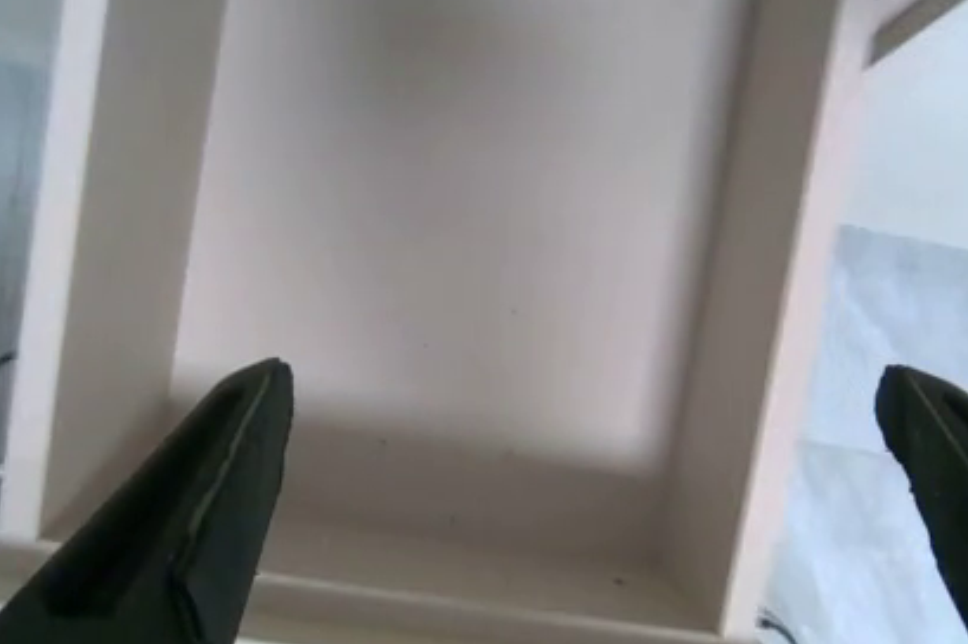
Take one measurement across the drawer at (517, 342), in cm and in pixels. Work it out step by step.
Real size ≈ 36.6 cm
Endpoints: (24, 312), (811, 361)
Apparent size = √((811 − 24)² + (361 − 312)²) = 789 px
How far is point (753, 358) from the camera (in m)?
0.390
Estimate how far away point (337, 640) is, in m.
0.343
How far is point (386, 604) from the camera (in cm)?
36.4
